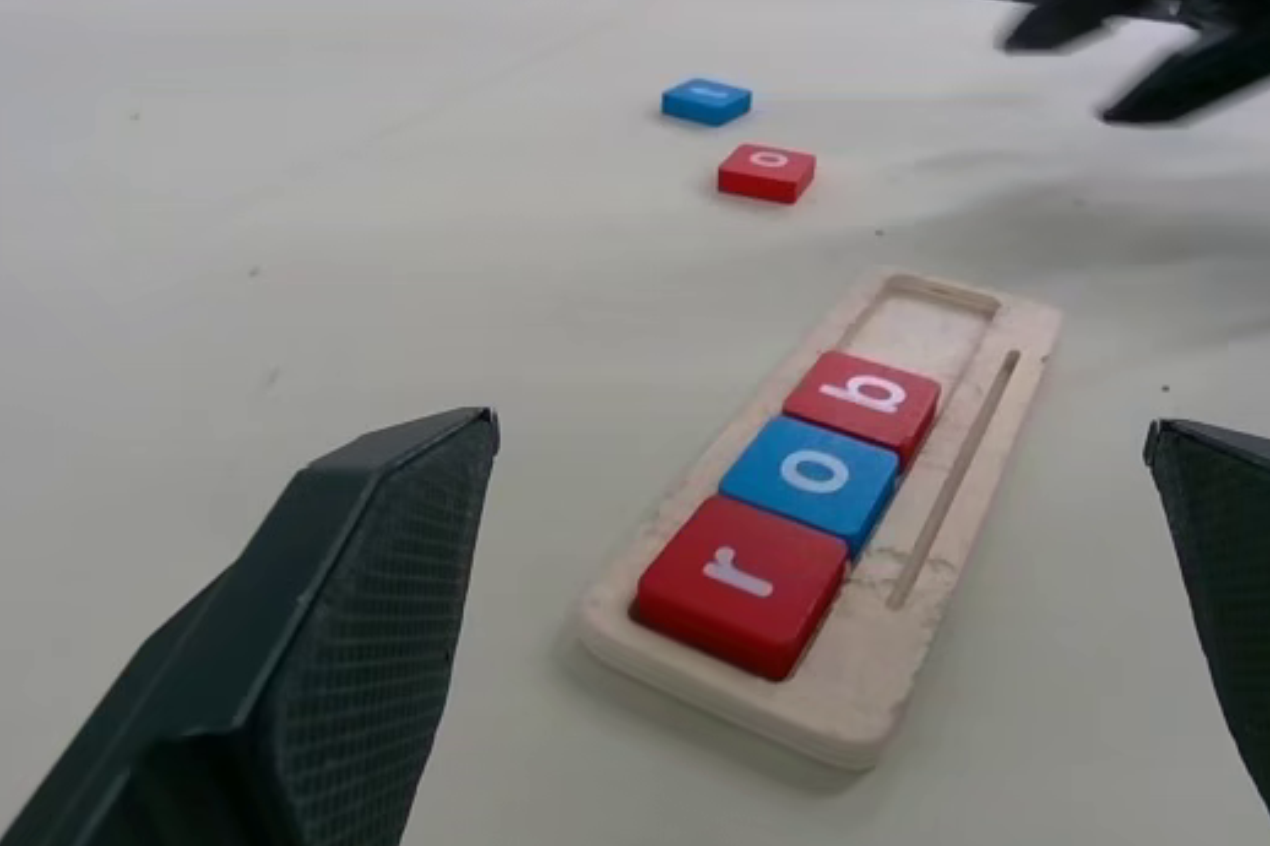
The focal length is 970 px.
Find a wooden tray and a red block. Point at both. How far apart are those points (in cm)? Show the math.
Wooden tray: pixel (984, 344), depth: about 24.9 cm
Red block: pixel (744, 584), depth: about 15.9 cm
Gap across the image: about 7.5 cm
Depth gap = 24.9 - 15.9 = 9.0 cm
Total distance = sqrt(gap across the image^2 + depth gap^2) = sqrt(7.5^2 + 9.0^2) = 11.7 cm
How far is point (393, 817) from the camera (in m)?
0.073
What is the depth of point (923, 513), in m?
0.185
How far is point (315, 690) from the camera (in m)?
0.061
